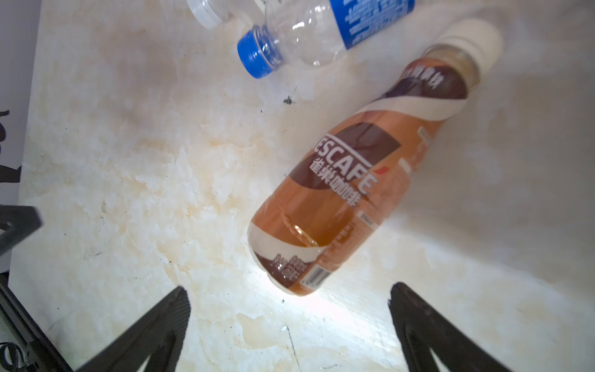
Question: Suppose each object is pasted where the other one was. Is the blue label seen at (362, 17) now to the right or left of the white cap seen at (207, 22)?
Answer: Left

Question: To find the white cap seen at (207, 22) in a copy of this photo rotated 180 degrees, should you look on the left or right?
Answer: Right

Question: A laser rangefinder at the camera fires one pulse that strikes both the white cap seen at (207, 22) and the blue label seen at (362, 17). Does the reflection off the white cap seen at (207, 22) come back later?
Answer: Yes

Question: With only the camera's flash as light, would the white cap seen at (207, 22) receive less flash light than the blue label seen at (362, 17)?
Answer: Yes

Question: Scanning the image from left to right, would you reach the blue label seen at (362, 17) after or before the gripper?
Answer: After

